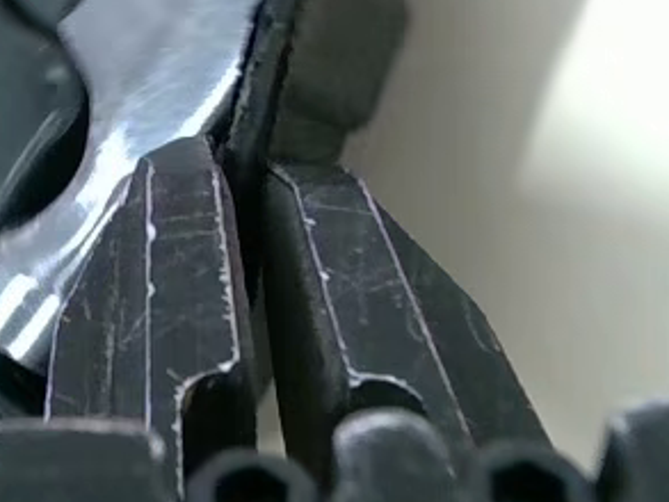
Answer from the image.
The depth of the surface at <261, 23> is 101 millimetres.
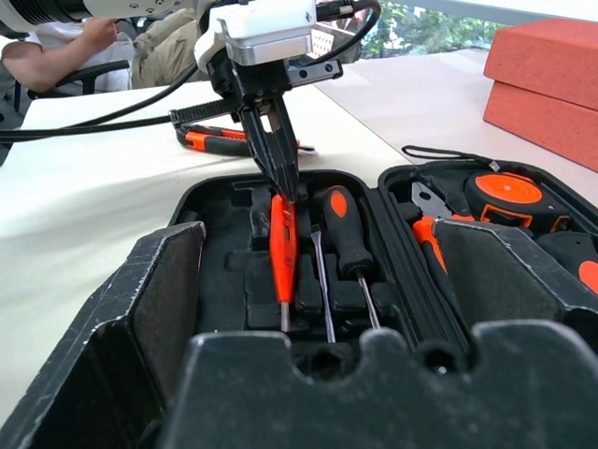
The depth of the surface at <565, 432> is 41 millimetres.
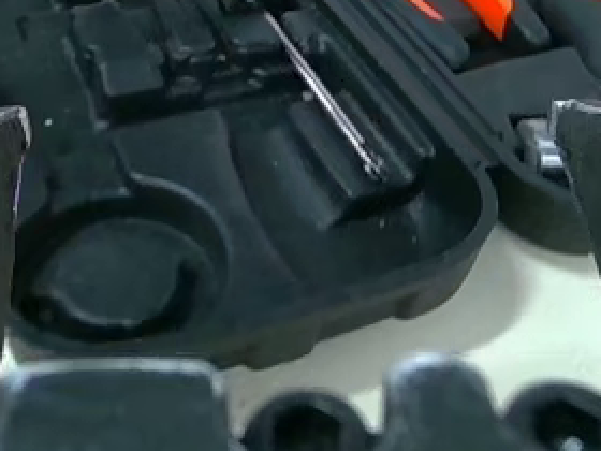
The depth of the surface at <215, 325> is 212 millimetres.
